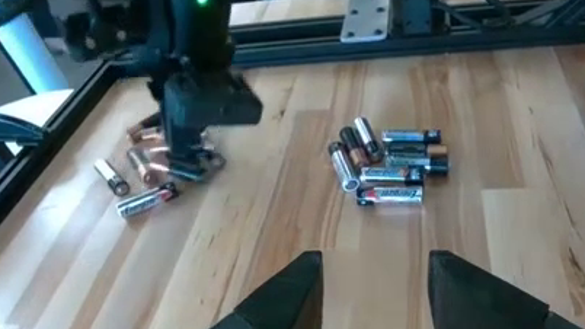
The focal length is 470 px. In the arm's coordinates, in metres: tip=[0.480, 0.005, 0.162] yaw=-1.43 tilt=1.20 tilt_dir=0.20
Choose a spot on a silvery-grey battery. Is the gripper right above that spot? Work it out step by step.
Silvery-grey battery: pixel (351, 182)
Spot straight below the gripper: below the picture
Gap right in the picture ≈ -0.026 m
Gap up in the picture ≈ 0.211 m
Picture right, in the arm's axes = (cos(yaw), sin(yaw)) = (cos(-1.43), sin(-1.43)) = (0.140, -0.990)
Picture up, in the arm's axes = (-sin(yaw), cos(yaw)) = (0.990, 0.140)
Move = gap right * picture right + gap up * picture up = -0.026 * (0.140, -0.990) + 0.211 * (0.990, 0.140) = (0.205, 0.055) m
Target = tip + move = (0.480, 0.005) + (0.205, 0.055) = (0.685, 0.060) m
Distance to move = sqrt(0.205^2 + 0.055^2) = 0.212 m
Lined up (within 0.02 m)? 0.212 >= 0.02, so no
